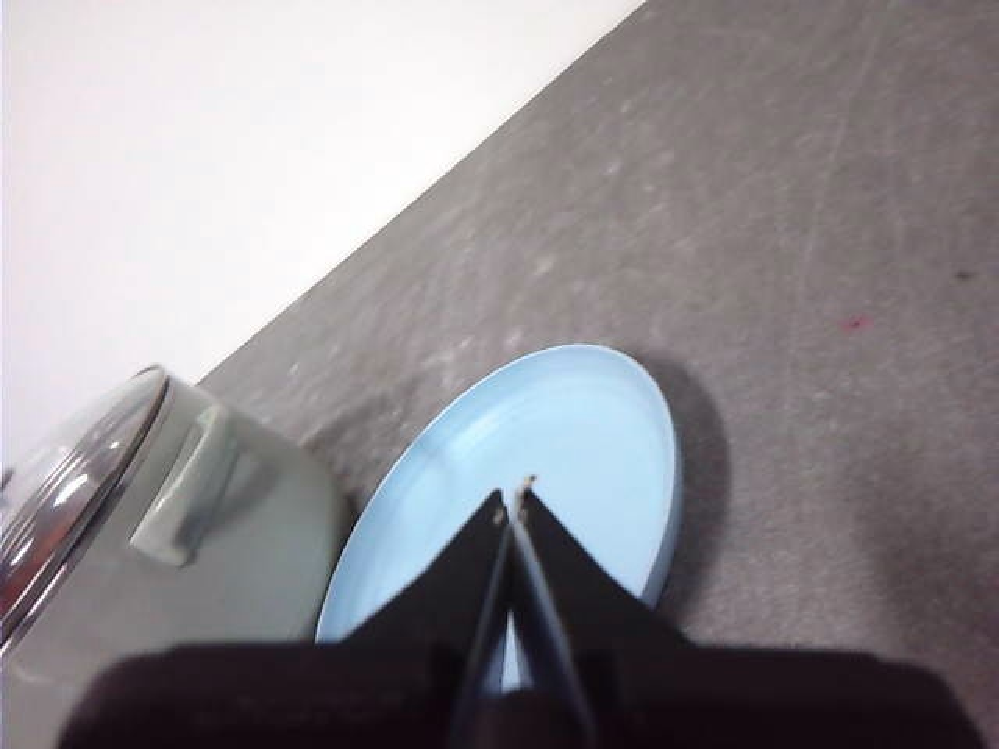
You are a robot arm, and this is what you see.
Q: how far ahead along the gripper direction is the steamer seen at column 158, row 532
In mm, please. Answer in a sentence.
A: The gripper's remaining advance to be level with the steamer seen at column 158, row 532 is 134 millimetres.
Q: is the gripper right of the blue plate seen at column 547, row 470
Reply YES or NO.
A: NO
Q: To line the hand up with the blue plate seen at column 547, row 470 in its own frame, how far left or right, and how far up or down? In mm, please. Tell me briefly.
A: Move 17 millimetres right and 89 millimetres down.
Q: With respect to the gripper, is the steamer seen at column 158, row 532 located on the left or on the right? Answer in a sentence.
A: In the photo, the steamer seen at column 158, row 532 is found to the left of the gripper.
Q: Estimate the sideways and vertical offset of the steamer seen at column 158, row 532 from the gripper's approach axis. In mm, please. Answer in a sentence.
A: It's 146 millimetres left and 95 millimetres down in the gripper's frame.
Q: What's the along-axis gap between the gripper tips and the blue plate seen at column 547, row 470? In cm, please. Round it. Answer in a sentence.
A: Ignoring sideways offset, the blue plate seen at column 547, row 470 is ahead of the fingertips along the approach axis by 17 centimetres.
